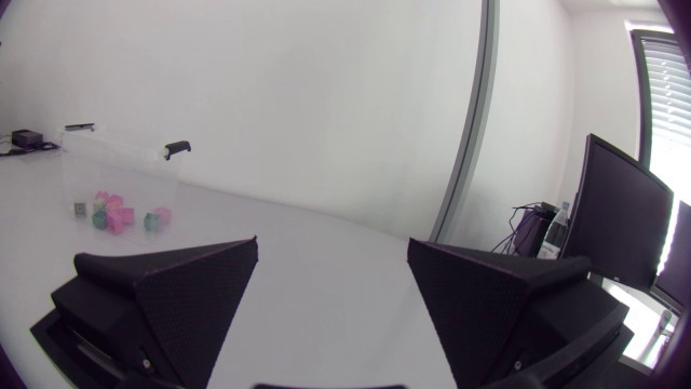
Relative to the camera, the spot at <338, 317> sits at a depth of 13 in.
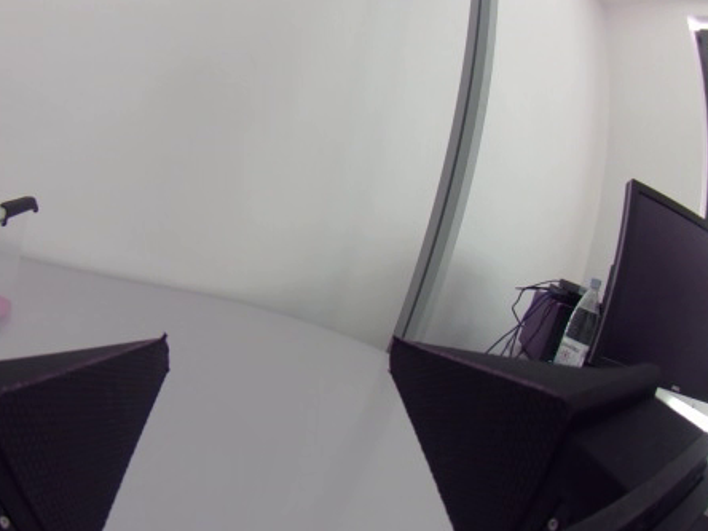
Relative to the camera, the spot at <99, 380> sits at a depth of 2 in.
